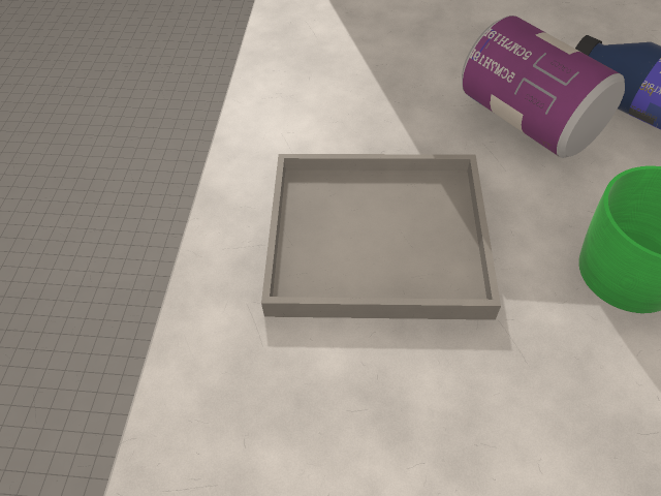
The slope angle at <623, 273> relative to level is 86°.
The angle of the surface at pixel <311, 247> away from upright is 90°.
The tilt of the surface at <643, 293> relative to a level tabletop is 85°.
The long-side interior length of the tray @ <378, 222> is 147mm.
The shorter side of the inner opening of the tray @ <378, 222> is 129mm.
